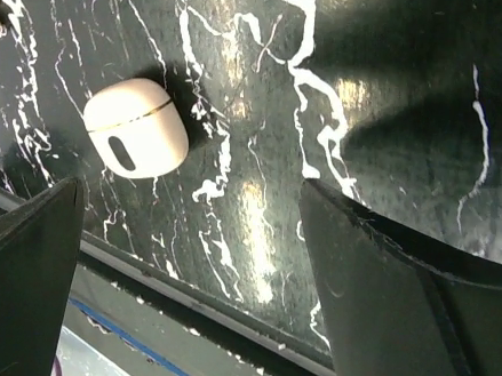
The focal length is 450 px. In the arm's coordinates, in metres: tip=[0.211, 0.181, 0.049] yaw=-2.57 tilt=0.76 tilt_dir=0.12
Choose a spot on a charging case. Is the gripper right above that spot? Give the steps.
Charging case: pixel (134, 125)
Where the gripper would land: (257, 135)
Error right in the image ≈ -0.046 m
Error up in the image ≈ -0.003 m
Image right, in the arm's axes = (cos(yaw), sin(yaw)) = (cos(-2.57), sin(-2.57)) = (-0.841, -0.541)
Image up, in the arm's axes = (-sin(yaw), cos(yaw)) = (0.541, -0.841)
Move = error right * image right + error up * image up = -0.046 * (-0.841, -0.541) + (-0.003) * (0.541, -0.841) = (0.037, 0.027) m
Goal = tip + move = (0.211, 0.181) + (0.037, 0.027) = (0.248, 0.208) m
Length of the move = sqrt(0.037^2 + 0.027^2) = 0.046 m
Lined up (within 0.02 m)? 0.046 >= 0.02, so no
